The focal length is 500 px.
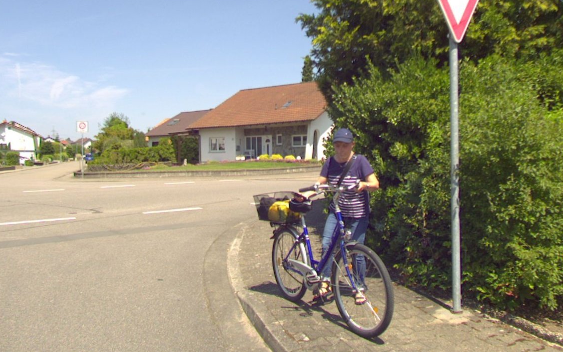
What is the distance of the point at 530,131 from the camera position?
379 cm

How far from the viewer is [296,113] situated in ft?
133

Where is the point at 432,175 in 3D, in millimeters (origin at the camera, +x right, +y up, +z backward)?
(1586, 16, -5340)

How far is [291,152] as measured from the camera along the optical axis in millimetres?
41634

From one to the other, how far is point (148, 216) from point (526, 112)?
895 centimetres

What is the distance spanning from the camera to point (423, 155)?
5738 millimetres

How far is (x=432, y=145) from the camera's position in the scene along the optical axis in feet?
18.0

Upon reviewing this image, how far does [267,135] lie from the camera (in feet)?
142

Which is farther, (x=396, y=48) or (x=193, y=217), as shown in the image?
(x=193, y=217)

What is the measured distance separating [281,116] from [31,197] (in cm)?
2683

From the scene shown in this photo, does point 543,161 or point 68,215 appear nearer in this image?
point 543,161

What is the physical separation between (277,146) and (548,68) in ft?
119

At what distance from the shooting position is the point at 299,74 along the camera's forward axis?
233 feet

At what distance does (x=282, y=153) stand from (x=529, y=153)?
38.6 metres

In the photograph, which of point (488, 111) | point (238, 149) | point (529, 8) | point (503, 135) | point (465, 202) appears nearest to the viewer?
point (503, 135)

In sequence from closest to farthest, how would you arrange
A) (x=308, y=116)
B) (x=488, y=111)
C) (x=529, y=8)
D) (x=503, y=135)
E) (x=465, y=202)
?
(x=503, y=135) → (x=465, y=202) → (x=488, y=111) → (x=529, y=8) → (x=308, y=116)

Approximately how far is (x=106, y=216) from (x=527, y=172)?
9358mm

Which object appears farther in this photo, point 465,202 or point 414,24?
point 414,24

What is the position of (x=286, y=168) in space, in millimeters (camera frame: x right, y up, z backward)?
(349, 557, -36147)

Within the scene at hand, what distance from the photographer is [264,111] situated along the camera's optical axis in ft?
144

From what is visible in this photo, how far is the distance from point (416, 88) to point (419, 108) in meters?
0.27

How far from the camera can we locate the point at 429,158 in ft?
18.1

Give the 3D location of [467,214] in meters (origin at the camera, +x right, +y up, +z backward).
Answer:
(1.60, -0.32, -4.39)
